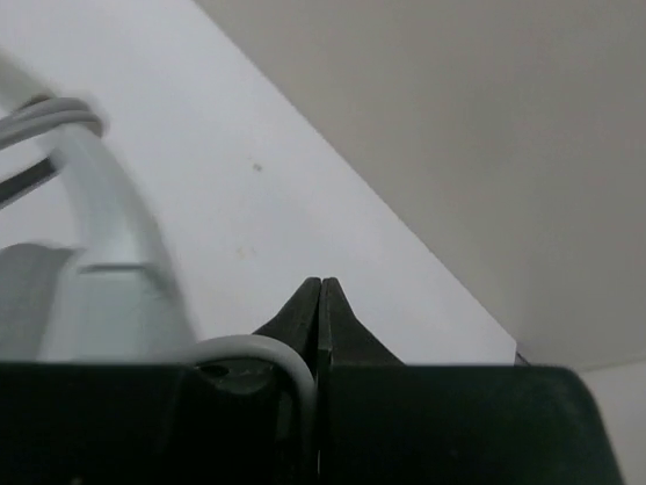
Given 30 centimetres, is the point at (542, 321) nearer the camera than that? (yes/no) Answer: no
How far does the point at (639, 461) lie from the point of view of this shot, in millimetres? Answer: 595 millimetres
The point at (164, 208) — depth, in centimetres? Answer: 48.6 centimetres
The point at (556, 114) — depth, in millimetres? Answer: 517 millimetres
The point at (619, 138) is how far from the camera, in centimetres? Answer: 50.2 centimetres
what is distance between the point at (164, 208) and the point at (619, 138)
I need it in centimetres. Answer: 51.5 centimetres
